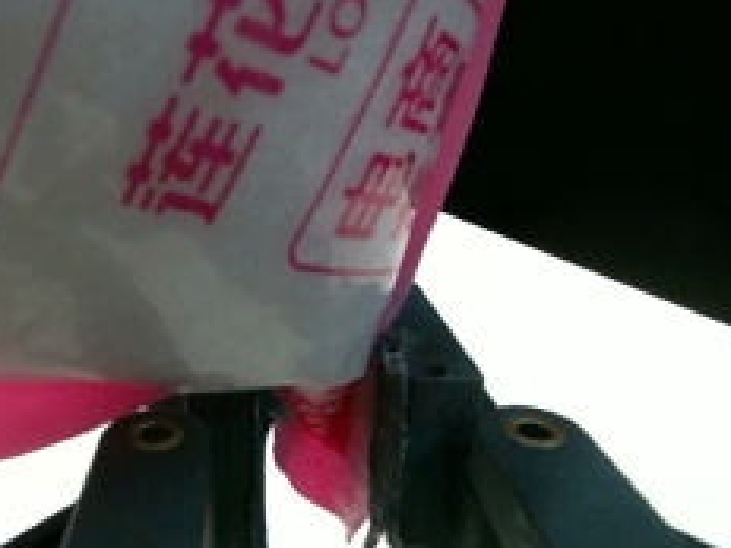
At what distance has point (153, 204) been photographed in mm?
59

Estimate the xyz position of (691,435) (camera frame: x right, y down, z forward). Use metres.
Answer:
(0.108, 0.055, 0.253)

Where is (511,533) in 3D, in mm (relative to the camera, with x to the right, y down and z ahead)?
(13, 24, 67)

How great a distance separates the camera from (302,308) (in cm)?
7.2

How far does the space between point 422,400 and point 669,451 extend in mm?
193

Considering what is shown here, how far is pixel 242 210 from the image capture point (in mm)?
63

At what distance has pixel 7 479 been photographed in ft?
0.554

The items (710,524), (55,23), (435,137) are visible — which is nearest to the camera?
(55,23)

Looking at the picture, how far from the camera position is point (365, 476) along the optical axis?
0.289ft

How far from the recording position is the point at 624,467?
0.757ft

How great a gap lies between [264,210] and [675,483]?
0.208 meters

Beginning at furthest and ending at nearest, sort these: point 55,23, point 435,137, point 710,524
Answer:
point 710,524 > point 435,137 > point 55,23

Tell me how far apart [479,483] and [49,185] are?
0.053 m

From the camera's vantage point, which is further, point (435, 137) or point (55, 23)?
point (435, 137)

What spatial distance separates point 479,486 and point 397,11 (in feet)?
0.159

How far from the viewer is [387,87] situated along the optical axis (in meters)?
0.076

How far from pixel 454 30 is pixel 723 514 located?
0.638ft

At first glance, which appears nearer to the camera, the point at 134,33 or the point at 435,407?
the point at 134,33

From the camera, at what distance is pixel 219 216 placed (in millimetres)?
62

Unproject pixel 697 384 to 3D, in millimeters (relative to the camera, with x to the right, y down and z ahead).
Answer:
(123, 42, 283)

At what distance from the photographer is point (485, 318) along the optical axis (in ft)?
0.951

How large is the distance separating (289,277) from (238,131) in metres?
0.017

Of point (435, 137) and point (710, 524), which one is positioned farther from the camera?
point (710, 524)
